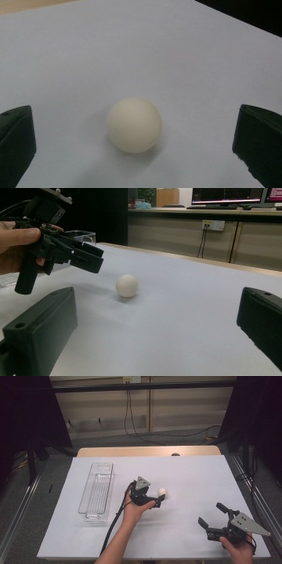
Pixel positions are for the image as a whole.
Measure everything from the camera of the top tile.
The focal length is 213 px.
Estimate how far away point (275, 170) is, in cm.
6.2
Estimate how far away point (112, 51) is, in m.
0.253
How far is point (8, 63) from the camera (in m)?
0.213
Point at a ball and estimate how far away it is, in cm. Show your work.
Location: (133, 125)
Endpoints: (106, 125), (162, 125)
Span in the image = 162 - 106 = 56 px
Actual span: about 3.8 cm
Distance = focal length * actual span / span in the image = 213 * 3.8 / 56 = 14.5 cm
